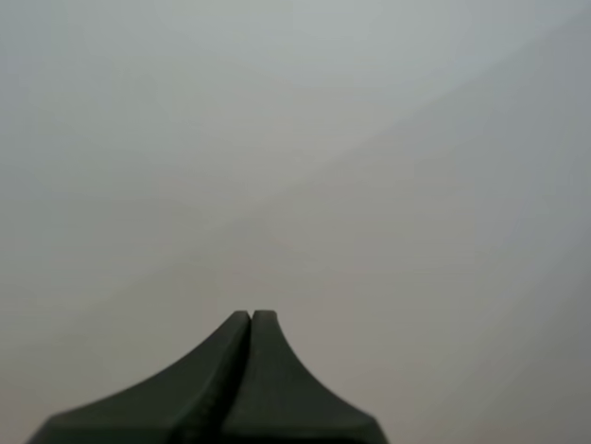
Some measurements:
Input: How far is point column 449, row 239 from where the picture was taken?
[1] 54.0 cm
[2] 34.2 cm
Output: 2
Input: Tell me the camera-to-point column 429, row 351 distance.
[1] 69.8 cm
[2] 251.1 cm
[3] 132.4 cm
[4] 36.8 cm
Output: 4
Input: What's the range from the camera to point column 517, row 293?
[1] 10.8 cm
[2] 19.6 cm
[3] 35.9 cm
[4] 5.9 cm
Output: 3
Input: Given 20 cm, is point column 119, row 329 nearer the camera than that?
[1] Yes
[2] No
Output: 2
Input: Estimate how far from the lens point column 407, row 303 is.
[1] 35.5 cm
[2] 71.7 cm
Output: 1
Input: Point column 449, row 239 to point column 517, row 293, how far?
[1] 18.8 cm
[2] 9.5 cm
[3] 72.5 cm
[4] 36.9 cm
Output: 2
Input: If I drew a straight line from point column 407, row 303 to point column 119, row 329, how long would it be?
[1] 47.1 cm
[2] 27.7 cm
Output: 2
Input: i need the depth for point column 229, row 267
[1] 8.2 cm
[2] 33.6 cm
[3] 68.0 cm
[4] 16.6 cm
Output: 2
